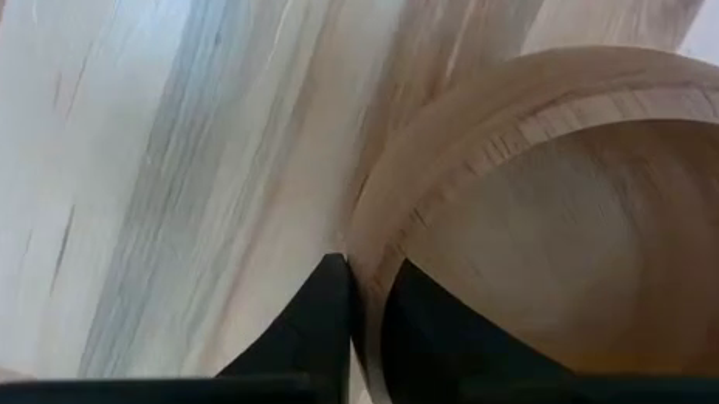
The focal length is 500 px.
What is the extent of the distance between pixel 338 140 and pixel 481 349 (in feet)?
0.282

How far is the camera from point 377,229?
93 mm

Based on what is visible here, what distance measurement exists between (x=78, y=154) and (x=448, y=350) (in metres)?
0.114

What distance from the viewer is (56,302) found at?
5.56 inches

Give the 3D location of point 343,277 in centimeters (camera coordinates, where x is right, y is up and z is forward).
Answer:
(-0.3, -1.4, 9.3)

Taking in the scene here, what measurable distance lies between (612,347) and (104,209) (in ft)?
0.467

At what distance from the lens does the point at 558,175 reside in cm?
12.7

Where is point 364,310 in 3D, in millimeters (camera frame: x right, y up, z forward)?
(1, -19, 91)

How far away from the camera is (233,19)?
0.128 metres

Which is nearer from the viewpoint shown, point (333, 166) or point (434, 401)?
point (434, 401)

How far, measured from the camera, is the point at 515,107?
0.084 m

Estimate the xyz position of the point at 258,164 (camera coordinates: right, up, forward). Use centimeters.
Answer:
(-2.9, 1.1, 14.0)

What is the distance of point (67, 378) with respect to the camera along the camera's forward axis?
0.486ft

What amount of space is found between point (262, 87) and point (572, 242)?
0.296 feet

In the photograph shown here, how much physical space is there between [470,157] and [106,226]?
0.107 m

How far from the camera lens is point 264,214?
144 millimetres

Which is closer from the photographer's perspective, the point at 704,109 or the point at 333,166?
the point at 704,109

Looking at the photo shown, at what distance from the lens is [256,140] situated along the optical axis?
0.452 ft

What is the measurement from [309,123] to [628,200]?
0.273ft

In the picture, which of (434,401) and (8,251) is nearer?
(434,401)

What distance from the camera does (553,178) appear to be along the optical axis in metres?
0.127
